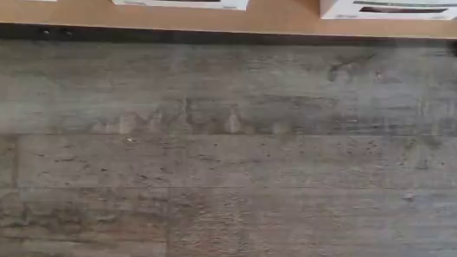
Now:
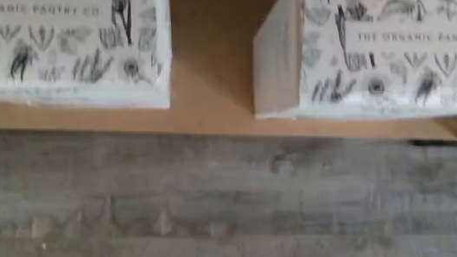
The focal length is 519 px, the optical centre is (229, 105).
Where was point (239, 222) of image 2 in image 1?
[300, 124]
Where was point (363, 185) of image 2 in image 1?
[411, 93]
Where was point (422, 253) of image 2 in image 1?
out of view
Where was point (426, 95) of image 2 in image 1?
out of view
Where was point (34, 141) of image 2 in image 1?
[119, 49]
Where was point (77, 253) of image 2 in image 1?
[158, 147]
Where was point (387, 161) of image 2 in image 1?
[434, 71]
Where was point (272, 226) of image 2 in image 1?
[329, 127]
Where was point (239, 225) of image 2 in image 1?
[300, 126]
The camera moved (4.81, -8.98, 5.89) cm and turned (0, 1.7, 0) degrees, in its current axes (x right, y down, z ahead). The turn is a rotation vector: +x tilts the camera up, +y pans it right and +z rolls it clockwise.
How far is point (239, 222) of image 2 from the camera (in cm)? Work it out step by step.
In image 1: (300, 124)
Lens distortion: small
Without the rotation = (300, 124) rotated by (0, -1.7, 0) degrees = (284, 124)
Parallax in y = 124 - 222 = -98 px
Pixels from centre = 124 - 105 = 19 px
Depth = (focal length × move down - pixels from centre × move ahead) / parallax = (519 × (-8.98) - 19 × 5.89) / (-98) = (-4660.62 - 111.91) / (-98) = -4772.53 / (-98) = 48.7 cm
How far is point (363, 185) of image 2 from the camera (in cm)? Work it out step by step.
In image 1: (411, 93)
Lens distortion: small
Without the rotation = (411, 93) rotated by (0, -1.7, 0) degrees = (394, 93)
Parallax in y = 93 - 185 = -92 px
Pixels from centre = 93 - 105 = -12 px
Depth = (focal length × move down - pixels from centre × move ahead) / parallax = (519 × (-8.98) - (-12) × 5.89) / (-92) = (-4660.62 - (-70.68)) / (-92) = -4589.94 / (-92) = 49.9 cm
